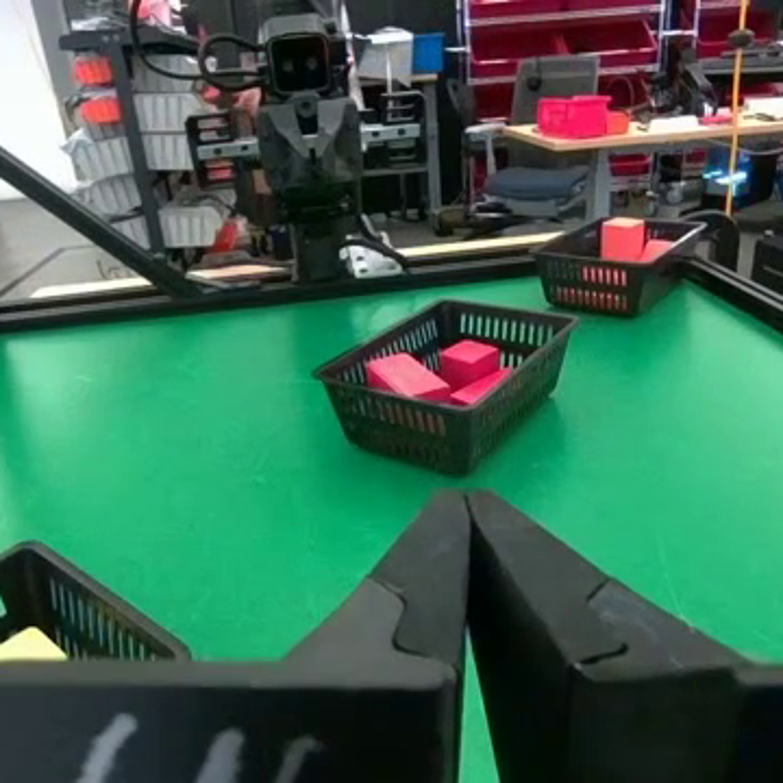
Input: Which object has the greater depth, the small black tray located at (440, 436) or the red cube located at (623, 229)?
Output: the red cube
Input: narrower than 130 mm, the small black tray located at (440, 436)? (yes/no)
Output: no
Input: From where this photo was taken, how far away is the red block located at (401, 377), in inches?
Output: approx. 16.6 in
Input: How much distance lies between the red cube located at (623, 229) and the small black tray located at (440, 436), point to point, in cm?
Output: approx. 34.7 cm
